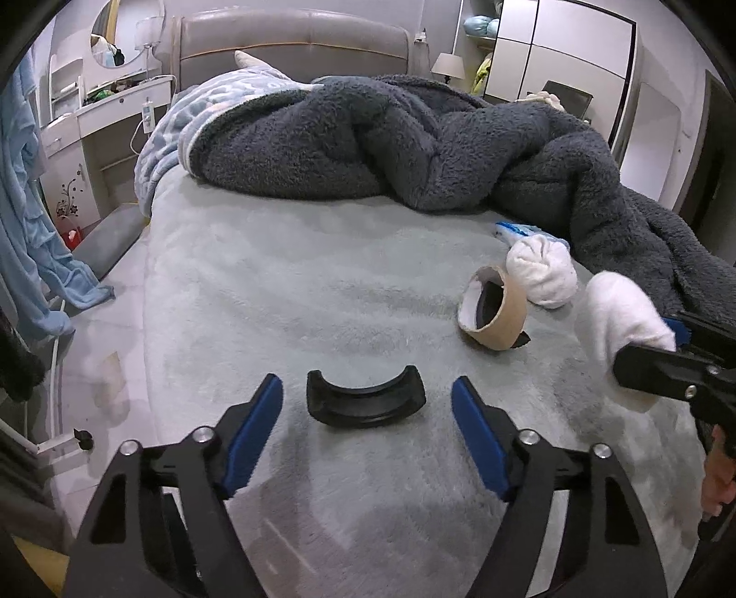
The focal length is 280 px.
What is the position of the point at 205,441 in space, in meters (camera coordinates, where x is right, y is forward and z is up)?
(-0.046, 0.064, -0.039)

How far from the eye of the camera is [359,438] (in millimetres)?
120

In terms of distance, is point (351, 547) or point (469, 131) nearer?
point (351, 547)

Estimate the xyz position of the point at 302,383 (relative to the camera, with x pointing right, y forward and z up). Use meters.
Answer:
(-0.032, 0.139, -0.040)

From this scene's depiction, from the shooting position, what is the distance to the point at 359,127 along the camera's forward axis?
233mm

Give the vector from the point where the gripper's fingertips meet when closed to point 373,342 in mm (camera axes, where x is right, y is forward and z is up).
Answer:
(5, 28, 14)

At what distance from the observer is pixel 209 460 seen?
6.0 centimetres

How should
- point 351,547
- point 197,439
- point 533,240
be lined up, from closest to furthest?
point 197,439, point 351,547, point 533,240

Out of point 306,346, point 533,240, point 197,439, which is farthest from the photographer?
point 533,240

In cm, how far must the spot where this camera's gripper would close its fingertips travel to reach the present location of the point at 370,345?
2.9

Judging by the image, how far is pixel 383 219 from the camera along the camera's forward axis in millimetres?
260

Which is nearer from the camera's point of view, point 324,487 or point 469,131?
point 324,487

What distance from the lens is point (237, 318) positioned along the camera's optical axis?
164 mm

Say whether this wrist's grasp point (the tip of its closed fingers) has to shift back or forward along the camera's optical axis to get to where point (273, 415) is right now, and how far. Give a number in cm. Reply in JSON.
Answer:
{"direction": "back", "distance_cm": 3.3}

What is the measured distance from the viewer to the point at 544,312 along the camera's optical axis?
0.633 feet

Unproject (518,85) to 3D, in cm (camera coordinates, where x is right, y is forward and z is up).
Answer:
(113.6, 139.8, 163.5)

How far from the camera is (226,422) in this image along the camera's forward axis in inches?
2.96

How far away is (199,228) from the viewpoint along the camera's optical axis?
0.236 meters

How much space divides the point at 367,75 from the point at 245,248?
1.776m

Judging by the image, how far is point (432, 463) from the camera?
11.2cm

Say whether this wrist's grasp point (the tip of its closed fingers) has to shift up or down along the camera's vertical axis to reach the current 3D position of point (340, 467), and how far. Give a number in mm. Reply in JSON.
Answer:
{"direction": "down", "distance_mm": 37}

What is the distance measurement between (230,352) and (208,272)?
0.255 feet

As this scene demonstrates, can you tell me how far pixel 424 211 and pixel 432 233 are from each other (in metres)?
0.048

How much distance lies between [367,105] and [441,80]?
225.2 cm

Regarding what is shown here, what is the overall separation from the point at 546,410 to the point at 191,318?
23.2cm

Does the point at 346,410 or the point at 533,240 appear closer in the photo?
the point at 346,410

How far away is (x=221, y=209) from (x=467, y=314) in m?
0.256
